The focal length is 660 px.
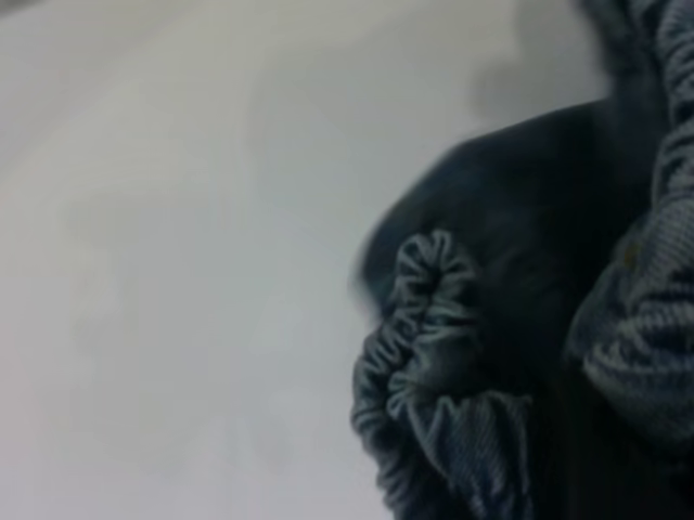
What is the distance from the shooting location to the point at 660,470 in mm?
98

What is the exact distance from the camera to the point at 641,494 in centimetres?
8.7

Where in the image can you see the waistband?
(433, 346)

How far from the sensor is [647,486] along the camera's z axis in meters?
0.090
